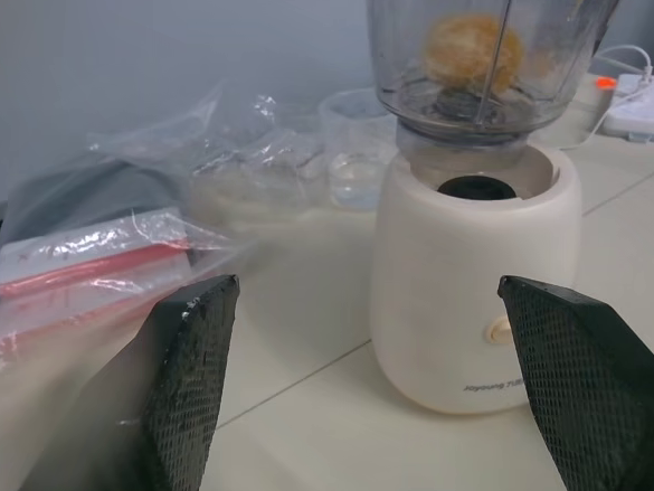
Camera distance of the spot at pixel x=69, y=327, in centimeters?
About 35.5 cm

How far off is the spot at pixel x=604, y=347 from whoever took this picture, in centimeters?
About 6.6 cm

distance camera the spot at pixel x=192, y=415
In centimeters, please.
About 6.9 cm

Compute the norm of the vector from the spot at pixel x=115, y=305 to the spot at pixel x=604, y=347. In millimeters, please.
About 372 mm

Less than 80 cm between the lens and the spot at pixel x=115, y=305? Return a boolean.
True

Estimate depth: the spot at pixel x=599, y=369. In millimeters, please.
About 65 mm

